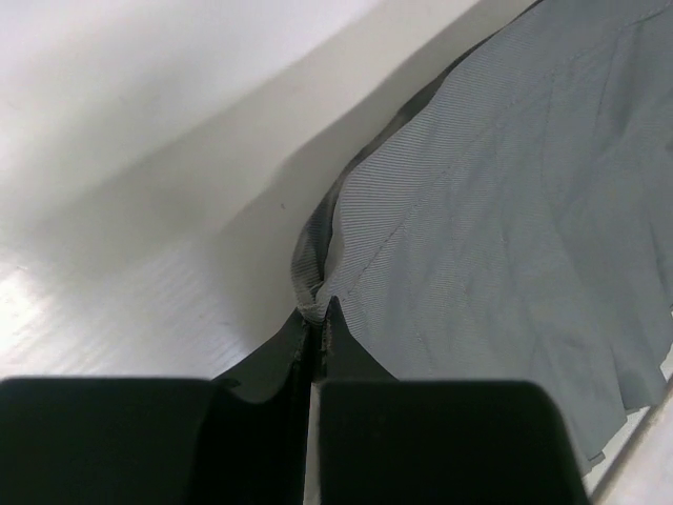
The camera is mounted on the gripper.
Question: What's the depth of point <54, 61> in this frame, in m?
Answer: 0.155 m.

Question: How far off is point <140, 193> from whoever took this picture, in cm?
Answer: 17.6 cm.

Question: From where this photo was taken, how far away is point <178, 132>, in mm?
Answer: 179 mm.

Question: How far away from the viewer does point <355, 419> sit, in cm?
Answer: 3.2 cm.

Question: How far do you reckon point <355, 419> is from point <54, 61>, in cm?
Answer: 18.5 cm.

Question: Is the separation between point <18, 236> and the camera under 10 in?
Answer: Yes.

